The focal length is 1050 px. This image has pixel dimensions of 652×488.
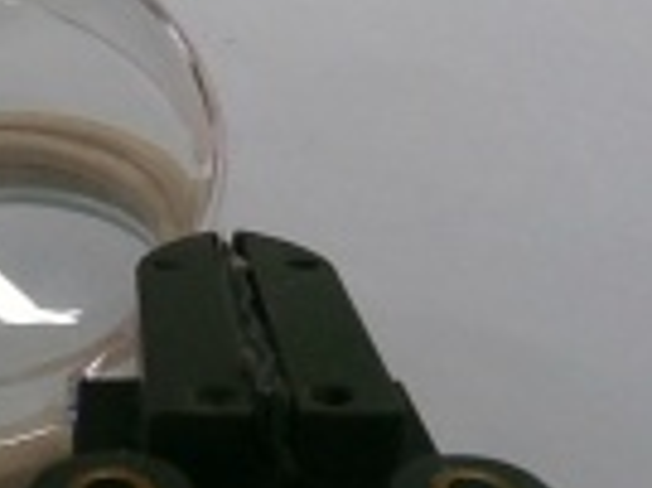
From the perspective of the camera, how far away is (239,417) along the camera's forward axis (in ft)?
0.255

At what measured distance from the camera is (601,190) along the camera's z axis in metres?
0.317

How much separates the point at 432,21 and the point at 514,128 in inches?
2.76

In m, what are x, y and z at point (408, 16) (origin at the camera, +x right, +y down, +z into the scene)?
(0.028, -0.083, 0.395)

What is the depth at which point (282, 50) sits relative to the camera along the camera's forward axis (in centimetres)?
37.4

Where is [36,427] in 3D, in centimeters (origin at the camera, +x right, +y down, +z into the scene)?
(-2.8, 1.8, 10.0)

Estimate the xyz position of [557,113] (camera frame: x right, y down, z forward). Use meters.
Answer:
(0.070, -0.041, 0.346)

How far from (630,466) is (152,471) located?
0.620 feet

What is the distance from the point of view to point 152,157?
15.3 centimetres

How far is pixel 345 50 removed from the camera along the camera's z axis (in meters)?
0.375

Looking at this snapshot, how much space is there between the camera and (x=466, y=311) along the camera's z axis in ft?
0.907

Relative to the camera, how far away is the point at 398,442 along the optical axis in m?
0.080

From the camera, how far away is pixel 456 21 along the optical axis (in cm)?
39.1

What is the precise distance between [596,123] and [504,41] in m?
0.054

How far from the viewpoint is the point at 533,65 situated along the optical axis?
14.50 inches

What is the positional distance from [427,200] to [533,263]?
1.47 inches
